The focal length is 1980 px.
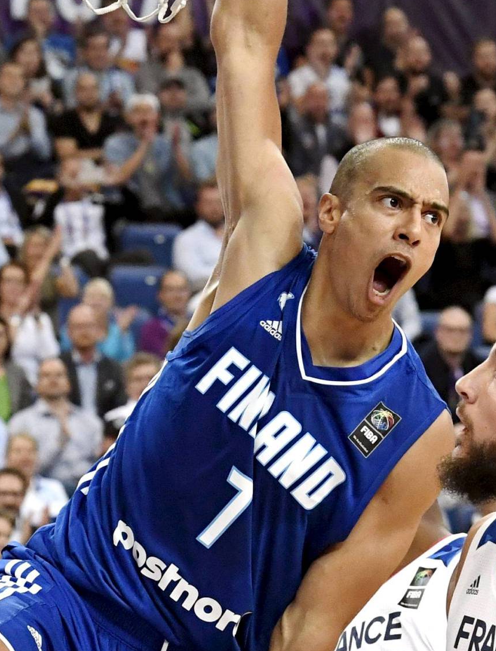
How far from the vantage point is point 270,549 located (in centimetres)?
443

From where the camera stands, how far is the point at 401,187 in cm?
440

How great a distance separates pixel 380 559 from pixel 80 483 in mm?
740

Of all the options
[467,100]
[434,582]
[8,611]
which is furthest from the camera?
[467,100]

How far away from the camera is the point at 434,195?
174 inches

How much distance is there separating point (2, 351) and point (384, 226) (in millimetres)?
7468

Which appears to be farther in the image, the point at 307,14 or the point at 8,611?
the point at 307,14

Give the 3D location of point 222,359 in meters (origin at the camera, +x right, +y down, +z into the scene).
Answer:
(-0.06, 0.08, 4.42)

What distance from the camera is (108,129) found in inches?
560

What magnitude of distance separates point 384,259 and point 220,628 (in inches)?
35.4

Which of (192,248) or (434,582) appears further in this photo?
(192,248)

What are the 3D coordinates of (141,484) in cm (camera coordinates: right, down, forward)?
(-24, 36, 446)

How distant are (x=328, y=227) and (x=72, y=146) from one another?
380 inches

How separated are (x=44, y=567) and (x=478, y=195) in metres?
10.7

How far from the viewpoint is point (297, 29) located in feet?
53.3

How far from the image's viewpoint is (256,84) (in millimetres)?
4651

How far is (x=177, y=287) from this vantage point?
12.6 m

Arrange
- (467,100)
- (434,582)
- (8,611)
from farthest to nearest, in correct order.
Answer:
(467,100)
(434,582)
(8,611)

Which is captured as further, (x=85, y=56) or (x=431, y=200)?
(x=85, y=56)

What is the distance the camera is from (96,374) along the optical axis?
1187 centimetres

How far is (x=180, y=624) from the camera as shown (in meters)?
4.40

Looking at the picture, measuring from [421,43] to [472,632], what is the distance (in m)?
12.4

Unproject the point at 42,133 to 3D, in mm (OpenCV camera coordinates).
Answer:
(-1453, -1354, 14039)
